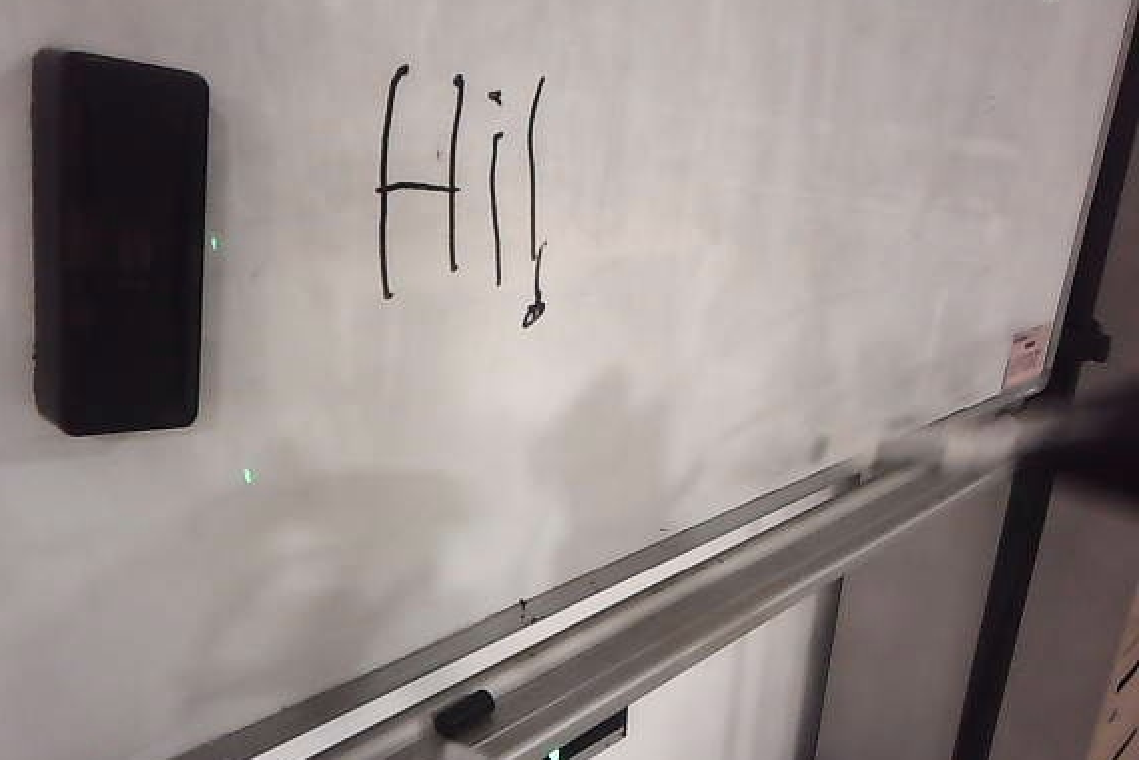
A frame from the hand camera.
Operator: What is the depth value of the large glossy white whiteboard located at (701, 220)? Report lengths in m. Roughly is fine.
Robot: ~0.55 m
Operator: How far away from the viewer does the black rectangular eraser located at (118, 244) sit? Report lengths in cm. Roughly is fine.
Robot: ~31 cm
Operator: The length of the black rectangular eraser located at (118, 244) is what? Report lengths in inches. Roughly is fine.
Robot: ~5 in
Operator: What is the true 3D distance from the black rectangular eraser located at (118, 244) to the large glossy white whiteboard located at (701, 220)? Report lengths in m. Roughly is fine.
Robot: ~0.35 m
